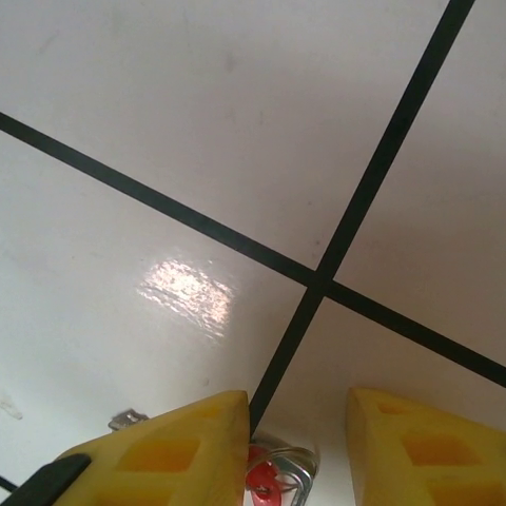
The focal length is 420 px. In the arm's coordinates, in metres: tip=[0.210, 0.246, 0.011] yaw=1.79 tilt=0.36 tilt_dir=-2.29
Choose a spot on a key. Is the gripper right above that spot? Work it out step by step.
Key: at (280, 478)
Spot straight below the gripper: (299, 406)
Offset right in the picture ≈ -0.005 m
Offset up in the picture ≈ -0.019 m
Picture right, in the arm's axes = (cos(yaw), sin(yaw)) = (cos(1.79), sin(1.79)) = (-0.217, 0.976)
Picture up, in the arm's axes = (-sin(yaw), cos(yaw)) = (-0.976, -0.217)
Move = offset right * picture right + offset up * picture up = -0.005 * (-0.217, 0.976) + (-0.019) * (-0.976, -0.217) = (0.020, -0.001) m
Goal = tip + move = (0.210, 0.246) + (0.020, -0.001) = (0.230, 0.245) m
Distance to move = sqrt(0.020^2 + (-0.001)^2) = 0.02002 m
Lined up (within 0.02 m)? 0.02002 >= 0.02, so no
